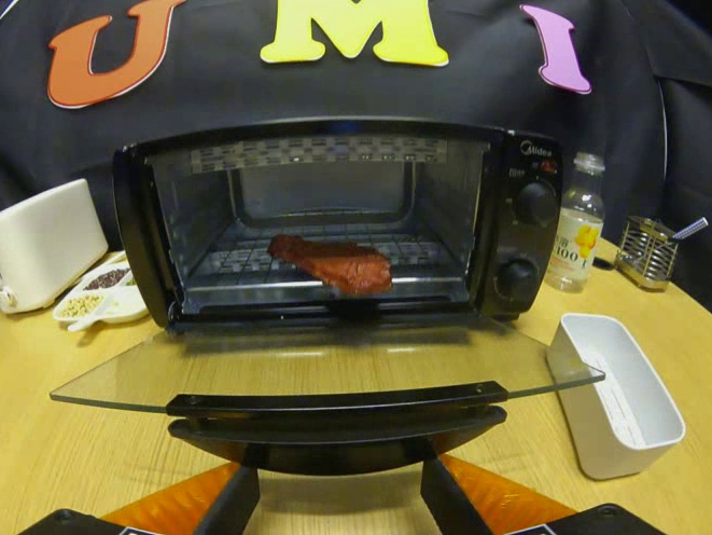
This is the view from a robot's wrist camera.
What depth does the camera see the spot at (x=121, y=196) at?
The camera is 19.9 cm from the spot at (x=121, y=196).
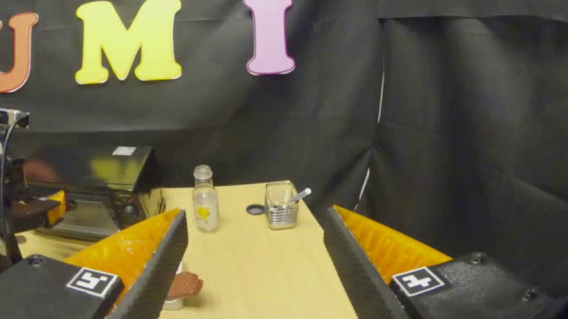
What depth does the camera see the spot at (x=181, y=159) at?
The camera is 89.5 cm from the spot at (x=181, y=159).
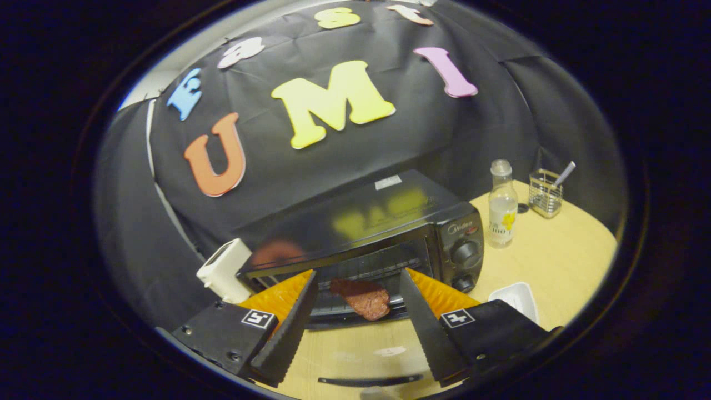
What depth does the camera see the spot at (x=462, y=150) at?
The camera is 52.6 cm from the spot at (x=462, y=150).
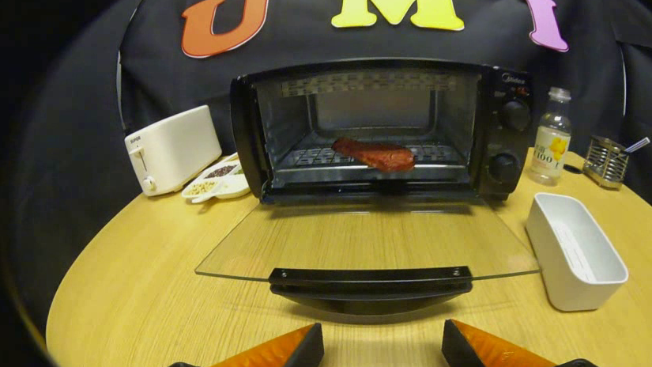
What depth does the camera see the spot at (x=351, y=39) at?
The camera is 52.4 cm from the spot at (x=351, y=39).
